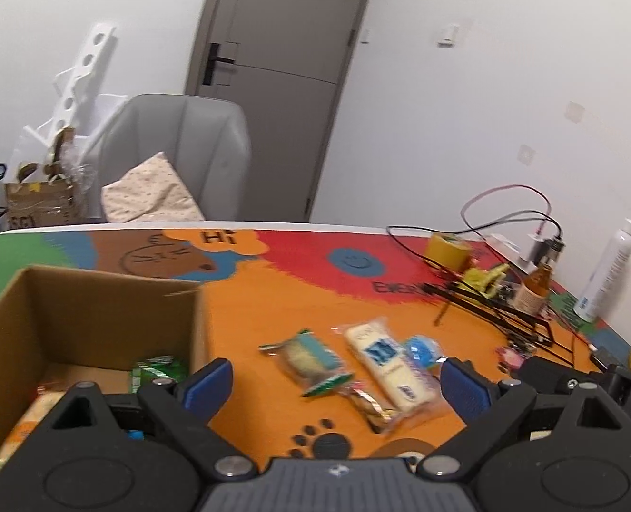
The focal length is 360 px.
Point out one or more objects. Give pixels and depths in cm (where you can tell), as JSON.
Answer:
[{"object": "cardboard box", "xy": [13, 302]}, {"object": "little gold-wrapped sweet", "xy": [373, 407], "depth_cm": 29.4}, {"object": "small blue packet", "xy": [421, 350], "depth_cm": 36.3}, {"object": "counter", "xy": [265, 302], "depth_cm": 42.9}, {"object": "green packet", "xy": [161, 369]}, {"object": "long white bar", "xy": [389, 364], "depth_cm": 33.4}]

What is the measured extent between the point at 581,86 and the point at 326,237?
2.650 feet

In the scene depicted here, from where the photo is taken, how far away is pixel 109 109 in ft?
4.888

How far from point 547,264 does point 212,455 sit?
603 millimetres

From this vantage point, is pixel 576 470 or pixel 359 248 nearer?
pixel 576 470

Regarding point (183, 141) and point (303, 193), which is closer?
point (183, 141)

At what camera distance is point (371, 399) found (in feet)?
0.982

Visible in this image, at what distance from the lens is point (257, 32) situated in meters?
1.642

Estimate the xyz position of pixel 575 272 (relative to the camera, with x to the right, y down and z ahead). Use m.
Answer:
(0.655, 0.031, 0.724)

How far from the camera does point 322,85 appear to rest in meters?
1.929

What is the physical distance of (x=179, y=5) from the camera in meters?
1.413

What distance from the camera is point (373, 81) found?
1.652 metres

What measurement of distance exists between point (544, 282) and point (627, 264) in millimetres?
340

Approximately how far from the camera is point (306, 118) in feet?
6.581

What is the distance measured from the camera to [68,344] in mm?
246

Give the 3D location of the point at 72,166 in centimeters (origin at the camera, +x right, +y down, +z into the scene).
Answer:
(-119.8, -45.8, 140.7)

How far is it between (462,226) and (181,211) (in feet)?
2.965

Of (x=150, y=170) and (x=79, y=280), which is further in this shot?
(x=150, y=170)
